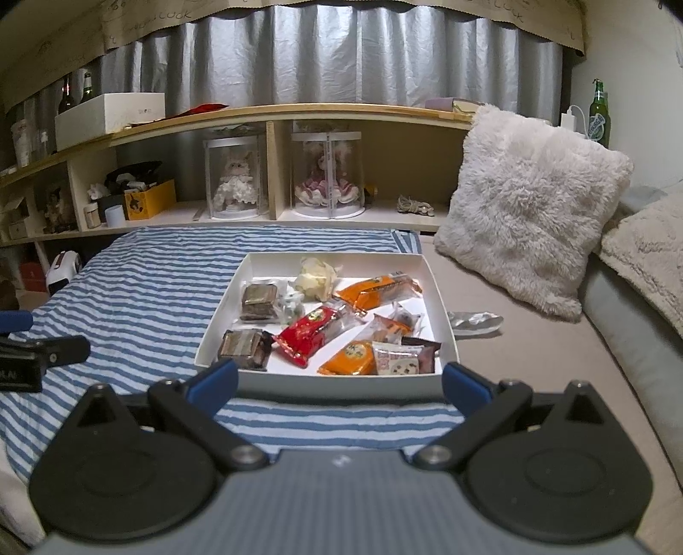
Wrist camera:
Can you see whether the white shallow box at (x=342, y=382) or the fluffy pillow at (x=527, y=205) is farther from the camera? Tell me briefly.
Looks like the fluffy pillow.
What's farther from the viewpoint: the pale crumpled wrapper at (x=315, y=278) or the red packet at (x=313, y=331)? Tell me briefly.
the pale crumpled wrapper
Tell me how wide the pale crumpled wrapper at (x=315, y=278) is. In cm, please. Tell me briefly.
Around 6.0 cm across.
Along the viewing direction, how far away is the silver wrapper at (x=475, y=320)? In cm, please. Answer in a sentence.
I'd say 48.7 cm.
